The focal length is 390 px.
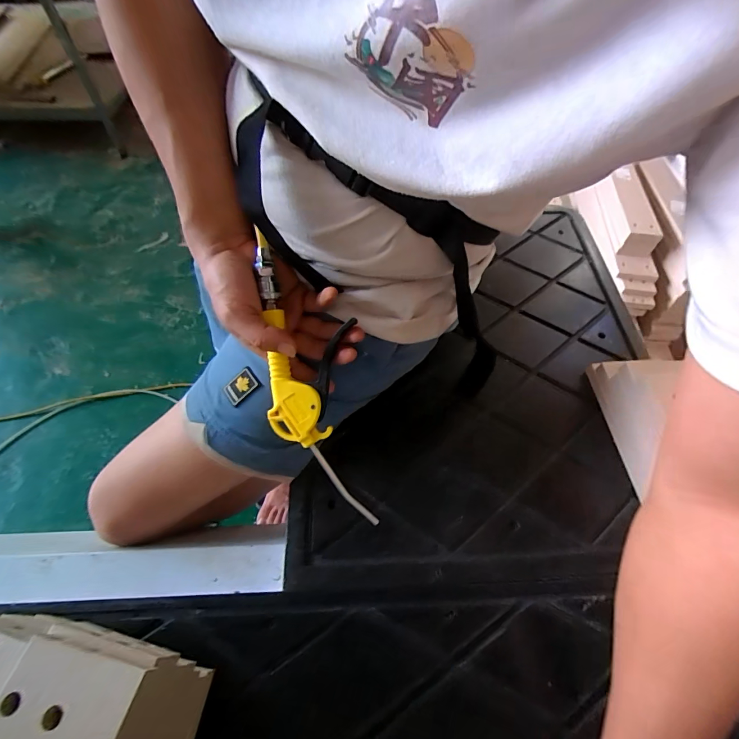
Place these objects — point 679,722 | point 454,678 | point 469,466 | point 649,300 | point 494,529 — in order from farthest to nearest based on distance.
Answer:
point 649,300, point 469,466, point 494,529, point 454,678, point 679,722

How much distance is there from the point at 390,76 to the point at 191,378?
163.5cm

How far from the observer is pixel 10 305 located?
62.04 inches

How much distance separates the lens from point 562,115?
176 millimetres

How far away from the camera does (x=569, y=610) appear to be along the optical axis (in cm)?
37.7

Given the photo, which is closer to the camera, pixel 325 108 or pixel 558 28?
pixel 558 28

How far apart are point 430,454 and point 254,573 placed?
0.788ft

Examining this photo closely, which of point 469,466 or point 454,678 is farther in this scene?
point 469,466

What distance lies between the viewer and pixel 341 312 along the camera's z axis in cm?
38.8

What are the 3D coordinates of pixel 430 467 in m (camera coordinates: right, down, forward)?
(0.074, 0.120, 0.465)

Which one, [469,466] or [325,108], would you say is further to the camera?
[469,466]

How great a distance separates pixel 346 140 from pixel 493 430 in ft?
1.213

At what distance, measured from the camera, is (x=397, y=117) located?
24.6cm

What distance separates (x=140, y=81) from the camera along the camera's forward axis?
1.081ft

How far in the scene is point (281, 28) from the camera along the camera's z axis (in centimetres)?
24.0

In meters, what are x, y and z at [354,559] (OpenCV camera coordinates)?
(-0.016, 0.201, 0.405)

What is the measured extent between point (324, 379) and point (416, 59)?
0.241m

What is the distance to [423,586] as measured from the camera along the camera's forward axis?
0.391 meters

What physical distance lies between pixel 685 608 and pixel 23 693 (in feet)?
1.312

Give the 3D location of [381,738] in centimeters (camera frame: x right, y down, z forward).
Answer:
(1.1, 32.1, 32.9)

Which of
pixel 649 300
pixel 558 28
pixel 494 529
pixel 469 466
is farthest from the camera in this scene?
pixel 649 300

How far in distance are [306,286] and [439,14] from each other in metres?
0.251

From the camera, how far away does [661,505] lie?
23.4 cm
